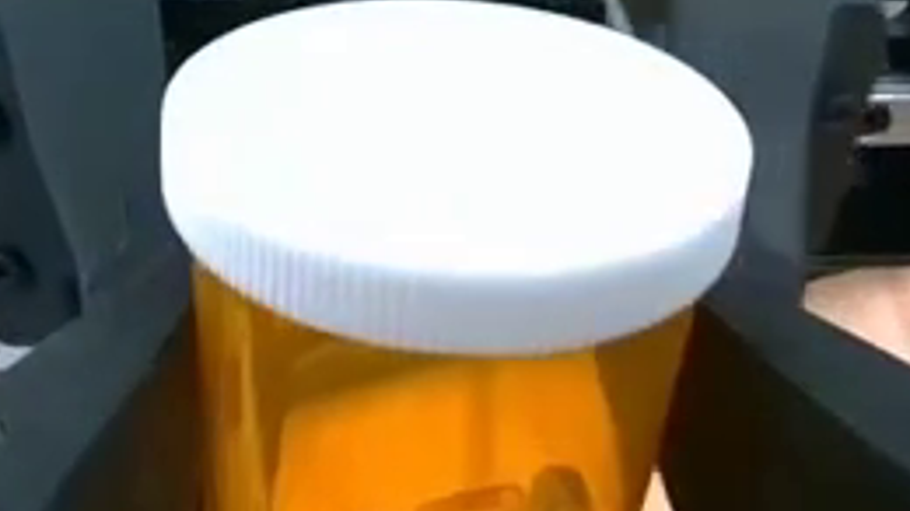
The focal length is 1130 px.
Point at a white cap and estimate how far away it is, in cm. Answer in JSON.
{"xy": [460, 166], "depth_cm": 8.0}
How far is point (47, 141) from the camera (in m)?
0.13
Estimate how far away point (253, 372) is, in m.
0.08
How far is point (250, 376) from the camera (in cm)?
8.2
